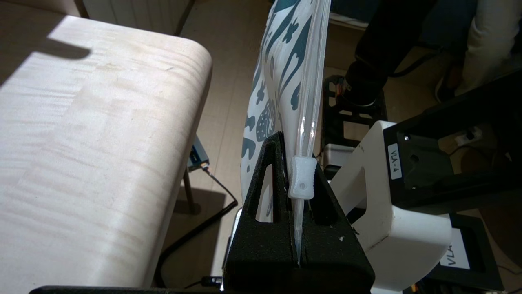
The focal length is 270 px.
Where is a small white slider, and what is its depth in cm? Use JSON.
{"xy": [302, 184], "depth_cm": 9.1}
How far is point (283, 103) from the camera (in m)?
0.129
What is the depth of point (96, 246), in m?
0.230
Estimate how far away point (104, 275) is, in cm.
22.2
